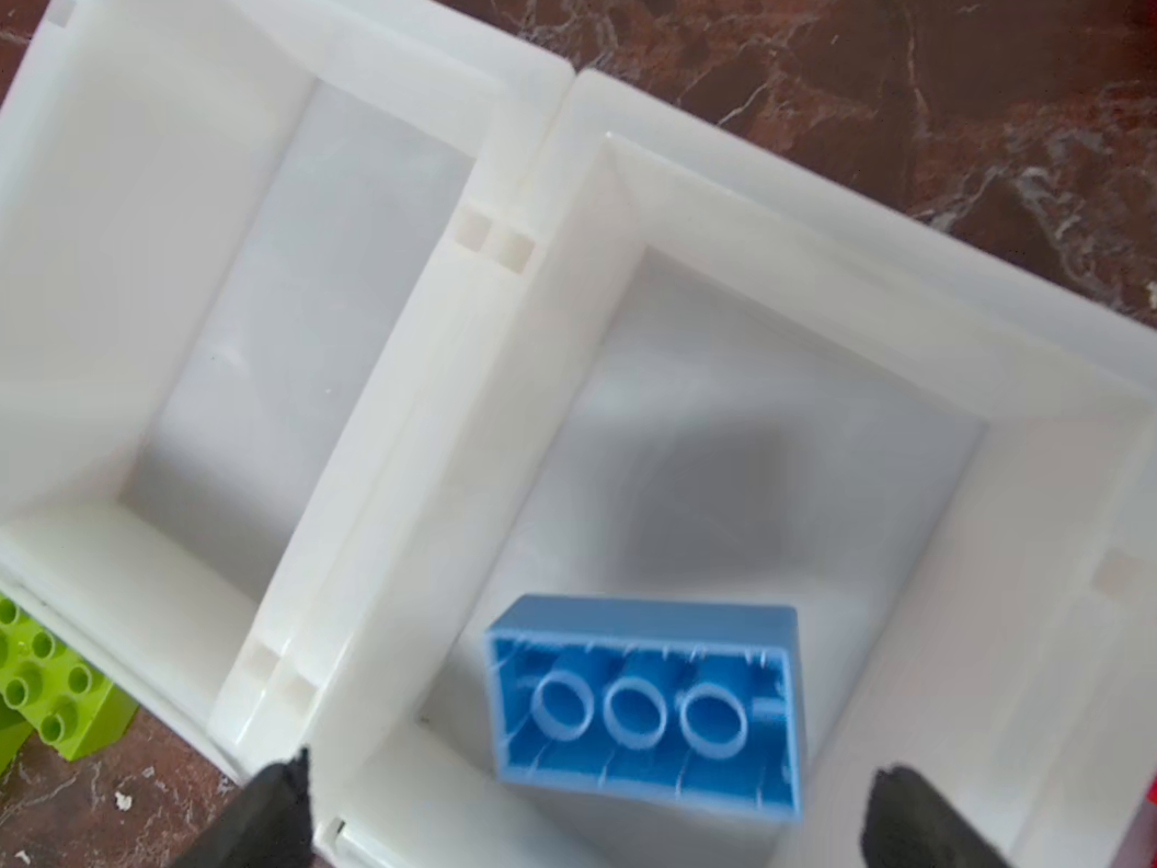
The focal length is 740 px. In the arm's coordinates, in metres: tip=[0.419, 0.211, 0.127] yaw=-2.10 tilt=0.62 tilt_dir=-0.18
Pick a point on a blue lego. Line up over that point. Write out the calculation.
Blue lego: pixel (644, 697)
Where the gripper would land: (623, 698)
Error right in the image ~ 0.003 m
Error up in the image ~ -0.001 m
Image right, in the arm's axes = (cos(yaw), sin(yaw)) = (cos(-2.10), sin(-2.10)) = (-0.505, -0.863)
Image up, in the arm's axes = (-sin(yaw), cos(yaw)) = (0.863, -0.505)
Move = error right * image right + error up * image up = 0.003 * (-0.505, -0.863) + (-0.001) * (0.863, -0.505) = (-0.002, -0.002) m
Target = tip + move = (0.419, 0.211) + (-0.002, -0.002) = (0.417, 0.209) m
Distance to move = sqrt((-0.002)**2 + (-0.002)**2) = 0.003 m
Lined up already (within 0.02 m)? 0.003 < 0.02, so yes
